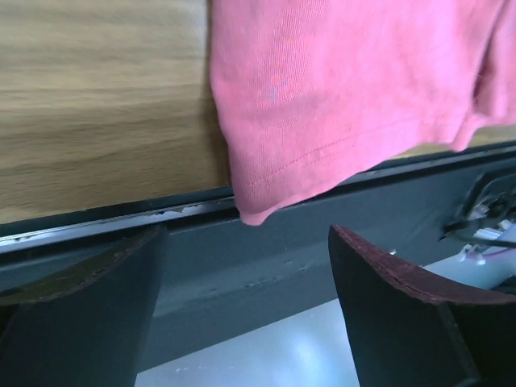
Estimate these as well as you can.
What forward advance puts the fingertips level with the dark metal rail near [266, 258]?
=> Close to 0.6 inches.
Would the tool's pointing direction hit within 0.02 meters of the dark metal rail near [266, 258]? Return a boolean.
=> false
